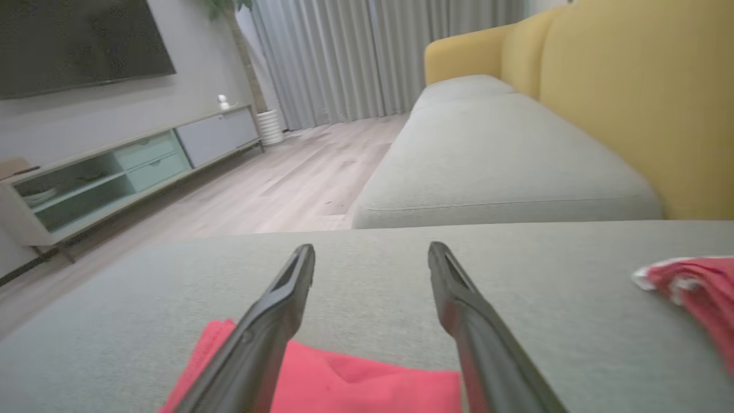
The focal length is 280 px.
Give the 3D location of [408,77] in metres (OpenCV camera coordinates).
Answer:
(0.482, -1.780, 3.282)

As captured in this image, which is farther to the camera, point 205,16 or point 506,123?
point 205,16

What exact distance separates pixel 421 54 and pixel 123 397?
367.1 cm

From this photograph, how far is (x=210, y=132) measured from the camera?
2.343 meters

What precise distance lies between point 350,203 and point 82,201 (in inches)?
62.76

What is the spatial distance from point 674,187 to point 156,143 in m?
2.513

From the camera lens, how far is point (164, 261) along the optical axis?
1.521 ft

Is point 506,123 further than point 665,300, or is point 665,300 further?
point 506,123

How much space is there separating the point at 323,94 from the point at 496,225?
3772mm

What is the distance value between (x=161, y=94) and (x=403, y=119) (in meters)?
2.227

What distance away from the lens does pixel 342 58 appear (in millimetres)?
3367

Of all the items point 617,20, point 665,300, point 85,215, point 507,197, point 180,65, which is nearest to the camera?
point 665,300

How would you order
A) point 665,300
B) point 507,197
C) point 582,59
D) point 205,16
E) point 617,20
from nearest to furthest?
1. point 665,300
2. point 507,197
3. point 617,20
4. point 582,59
5. point 205,16

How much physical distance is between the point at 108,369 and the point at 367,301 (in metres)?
0.269

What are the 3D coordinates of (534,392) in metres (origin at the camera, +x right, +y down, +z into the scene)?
(0.034, 0.033, 0.055)

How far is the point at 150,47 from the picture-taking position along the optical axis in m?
2.108

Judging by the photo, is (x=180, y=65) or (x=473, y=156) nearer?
(x=473, y=156)

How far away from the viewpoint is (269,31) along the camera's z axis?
134.53 inches

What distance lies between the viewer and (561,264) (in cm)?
27.3

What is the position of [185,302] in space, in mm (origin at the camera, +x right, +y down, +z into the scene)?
(-221, 89, 340)

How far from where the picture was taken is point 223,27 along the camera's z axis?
2896mm

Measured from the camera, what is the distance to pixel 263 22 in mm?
3376

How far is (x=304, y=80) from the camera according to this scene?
3.611 m
